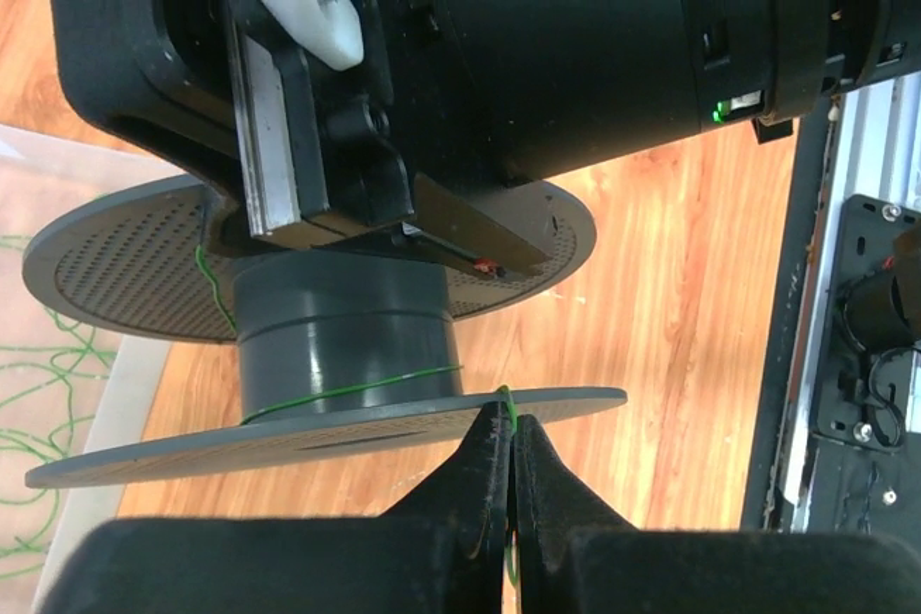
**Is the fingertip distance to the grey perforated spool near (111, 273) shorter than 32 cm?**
yes

